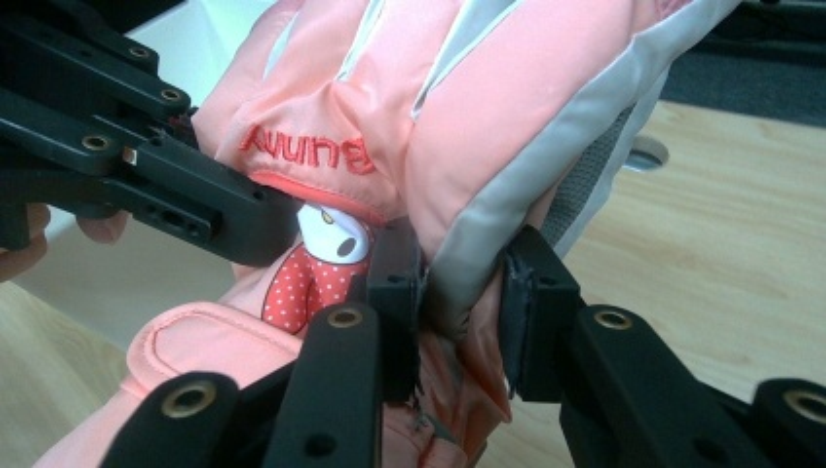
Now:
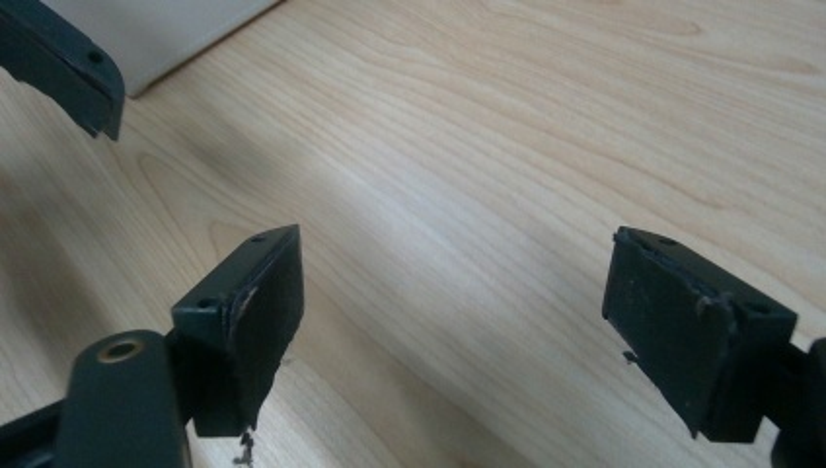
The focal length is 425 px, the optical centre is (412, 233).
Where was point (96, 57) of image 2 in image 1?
moved
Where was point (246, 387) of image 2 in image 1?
on the gripper
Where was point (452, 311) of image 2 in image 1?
out of view
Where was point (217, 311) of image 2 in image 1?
on the gripper
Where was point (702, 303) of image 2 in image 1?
on the gripper
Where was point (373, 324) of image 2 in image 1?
out of view
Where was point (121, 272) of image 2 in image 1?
out of view
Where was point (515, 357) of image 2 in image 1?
out of view
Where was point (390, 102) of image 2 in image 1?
hidden
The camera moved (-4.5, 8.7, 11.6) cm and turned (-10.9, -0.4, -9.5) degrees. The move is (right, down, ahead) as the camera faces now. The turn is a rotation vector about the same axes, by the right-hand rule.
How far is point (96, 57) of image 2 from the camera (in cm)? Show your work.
Match in image 1: it moved, so can't triangulate
Estimated depth ≈ 10.7 cm
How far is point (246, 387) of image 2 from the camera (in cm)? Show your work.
Match in image 1: it moves with the camera, so can't triangulate
Estimated depth ≈ 6.8 cm
